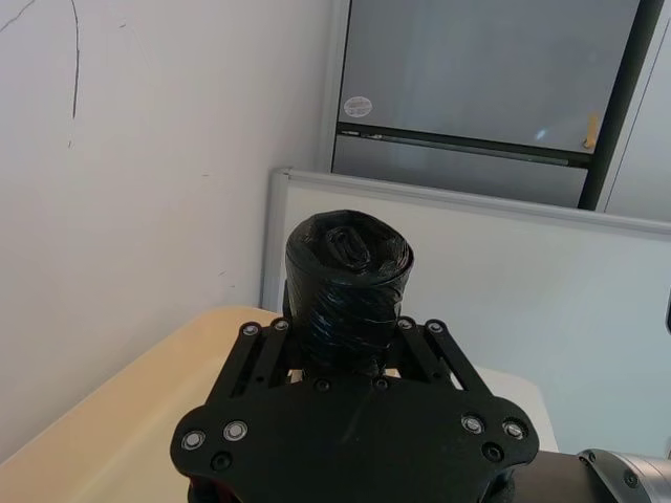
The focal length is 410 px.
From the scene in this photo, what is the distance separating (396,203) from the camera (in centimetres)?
77.9

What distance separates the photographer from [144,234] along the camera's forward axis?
1.682 feet

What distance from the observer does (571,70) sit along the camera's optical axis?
1009 mm

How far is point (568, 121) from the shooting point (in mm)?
1034

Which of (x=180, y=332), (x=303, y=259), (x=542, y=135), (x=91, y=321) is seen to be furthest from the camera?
(x=542, y=135)

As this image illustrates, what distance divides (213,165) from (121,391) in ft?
1.117

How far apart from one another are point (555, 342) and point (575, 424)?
182 mm

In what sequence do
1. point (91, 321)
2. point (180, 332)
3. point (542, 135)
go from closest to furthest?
point (91, 321)
point (180, 332)
point (542, 135)

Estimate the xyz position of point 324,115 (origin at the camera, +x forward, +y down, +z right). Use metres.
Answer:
(1.077, -0.359, -0.026)

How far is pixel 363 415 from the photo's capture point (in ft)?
0.377

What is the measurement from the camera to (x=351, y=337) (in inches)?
5.57

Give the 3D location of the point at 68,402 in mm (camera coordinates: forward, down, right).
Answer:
(446, 163, -290)

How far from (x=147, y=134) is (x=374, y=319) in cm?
43.3

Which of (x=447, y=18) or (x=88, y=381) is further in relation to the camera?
(x=447, y=18)

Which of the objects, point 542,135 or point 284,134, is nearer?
point 284,134

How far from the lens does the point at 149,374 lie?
485mm

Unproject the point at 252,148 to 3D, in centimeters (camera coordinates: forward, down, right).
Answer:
(73.3, -18.6, -14.6)

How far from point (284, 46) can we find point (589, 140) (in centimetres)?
77.7

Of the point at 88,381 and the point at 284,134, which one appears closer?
the point at 88,381

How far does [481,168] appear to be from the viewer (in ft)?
3.630

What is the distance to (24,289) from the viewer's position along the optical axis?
370 millimetres

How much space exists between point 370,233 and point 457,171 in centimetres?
104.5

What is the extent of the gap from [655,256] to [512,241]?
0.795 ft
